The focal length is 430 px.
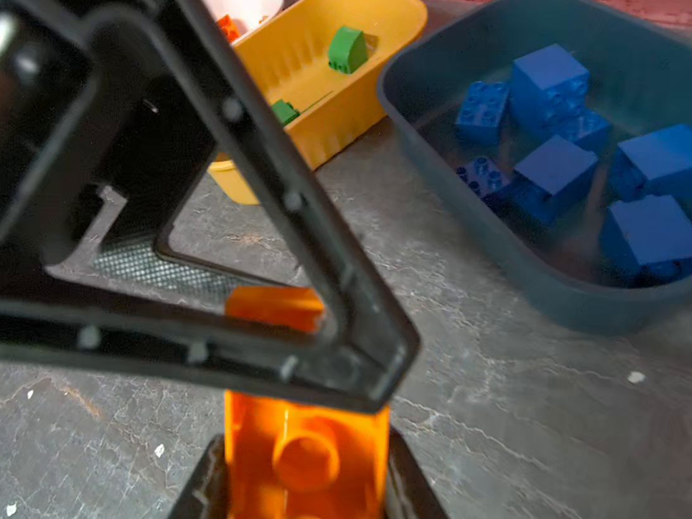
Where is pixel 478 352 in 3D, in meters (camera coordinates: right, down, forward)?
(0.078, 0.050, 0.277)

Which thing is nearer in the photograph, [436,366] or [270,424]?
[270,424]

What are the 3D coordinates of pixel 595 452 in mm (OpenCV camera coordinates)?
(121, 88, 239)

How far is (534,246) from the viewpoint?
300 millimetres

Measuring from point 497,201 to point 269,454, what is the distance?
0.274 meters

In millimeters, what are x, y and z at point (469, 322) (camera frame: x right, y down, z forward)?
(76, 35, 287)

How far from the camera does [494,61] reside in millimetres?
378

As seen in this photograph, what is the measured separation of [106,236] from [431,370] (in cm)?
20.9

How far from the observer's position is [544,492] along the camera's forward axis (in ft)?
0.772

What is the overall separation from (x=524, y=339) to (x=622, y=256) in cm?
6.9

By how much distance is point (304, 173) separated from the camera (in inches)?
2.44

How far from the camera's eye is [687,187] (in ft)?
0.915

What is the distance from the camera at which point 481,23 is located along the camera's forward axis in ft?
1.155

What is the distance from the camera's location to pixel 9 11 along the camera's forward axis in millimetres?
43

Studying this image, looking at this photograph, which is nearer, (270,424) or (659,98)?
(270,424)

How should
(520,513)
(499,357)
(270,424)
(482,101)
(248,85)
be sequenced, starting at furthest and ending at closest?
(482,101) → (499,357) → (520,513) → (270,424) → (248,85)

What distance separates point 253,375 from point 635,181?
29.6 centimetres

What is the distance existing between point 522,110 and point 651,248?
0.439 feet

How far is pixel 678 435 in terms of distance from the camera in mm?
236

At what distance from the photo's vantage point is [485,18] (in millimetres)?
350

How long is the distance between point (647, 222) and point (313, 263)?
255 millimetres

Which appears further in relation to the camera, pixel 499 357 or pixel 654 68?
pixel 654 68

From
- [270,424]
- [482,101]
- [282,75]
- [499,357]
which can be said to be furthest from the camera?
[282,75]
